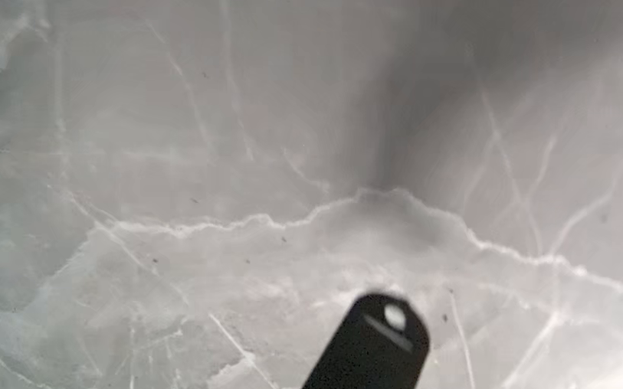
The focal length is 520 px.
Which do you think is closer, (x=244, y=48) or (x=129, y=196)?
(x=244, y=48)

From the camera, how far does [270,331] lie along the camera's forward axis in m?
0.190

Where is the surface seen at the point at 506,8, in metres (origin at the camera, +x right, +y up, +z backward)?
(0.044, 0.039, -0.115)

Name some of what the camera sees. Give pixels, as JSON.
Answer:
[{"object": "black oval tag", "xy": [362, 383]}]

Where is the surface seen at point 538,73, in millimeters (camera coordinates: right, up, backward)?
(52, 25, -116)

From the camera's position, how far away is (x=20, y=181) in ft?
0.820

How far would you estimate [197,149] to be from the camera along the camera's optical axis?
0.593ft

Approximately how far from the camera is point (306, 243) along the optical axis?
0.551 ft

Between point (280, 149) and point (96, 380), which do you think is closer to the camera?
point (280, 149)

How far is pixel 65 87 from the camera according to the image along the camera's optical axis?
0.683 ft

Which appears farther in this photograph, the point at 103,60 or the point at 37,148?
the point at 37,148

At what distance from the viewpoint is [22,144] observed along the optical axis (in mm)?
238

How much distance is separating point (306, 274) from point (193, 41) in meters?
0.079

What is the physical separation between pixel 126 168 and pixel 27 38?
6.4cm

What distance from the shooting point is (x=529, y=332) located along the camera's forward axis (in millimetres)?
136

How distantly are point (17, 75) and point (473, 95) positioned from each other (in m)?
0.192

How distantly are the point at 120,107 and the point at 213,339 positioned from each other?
0.303 ft

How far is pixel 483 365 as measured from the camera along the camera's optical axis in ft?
0.483
